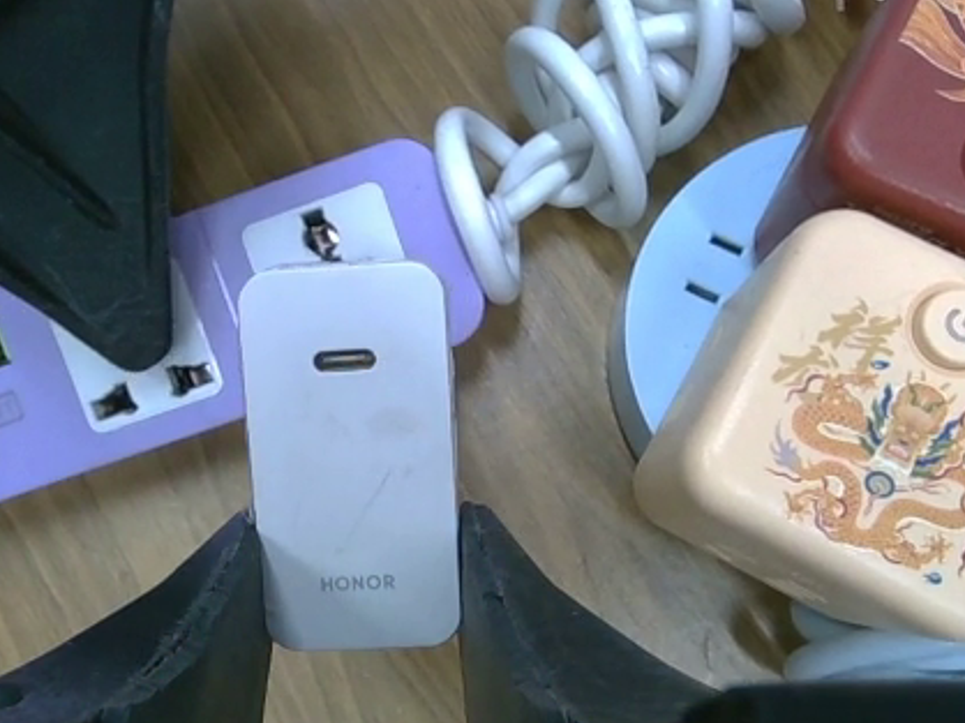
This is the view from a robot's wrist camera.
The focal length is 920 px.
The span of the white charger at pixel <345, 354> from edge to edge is 3 centimetres.
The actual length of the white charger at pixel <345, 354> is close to 6 centimetres.
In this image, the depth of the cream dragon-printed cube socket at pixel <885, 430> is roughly 14 centimetres.
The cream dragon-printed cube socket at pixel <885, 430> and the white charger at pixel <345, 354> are 8 centimetres apart.
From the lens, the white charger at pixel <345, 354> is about 13 centimetres away.
